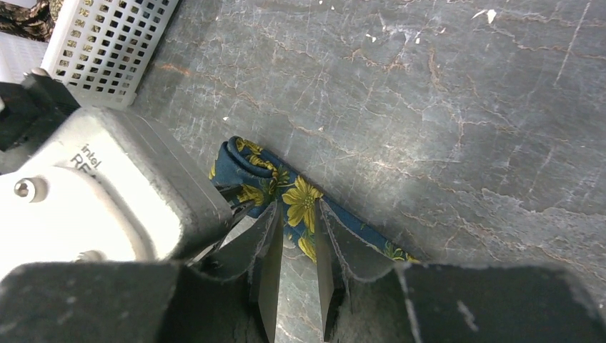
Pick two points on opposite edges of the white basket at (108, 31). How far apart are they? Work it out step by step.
Physical size ≈ 9.9 cm
Edge pixels: (57, 20), (148, 61)
Size in pixels = √((148 − 57)² + (61 − 20)²) = 100 px
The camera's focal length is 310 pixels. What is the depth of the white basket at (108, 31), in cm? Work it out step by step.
Depth = focal length × physical size / size in pixels = 310 × 9.9 / 100 = 30.7 cm
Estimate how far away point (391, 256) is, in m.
0.193
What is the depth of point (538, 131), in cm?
16.8
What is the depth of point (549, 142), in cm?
16.5
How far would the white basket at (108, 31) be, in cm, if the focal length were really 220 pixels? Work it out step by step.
Depth = focal length × physical size / size in pixels = 220 × 9.9 / 100 = 21.8 cm
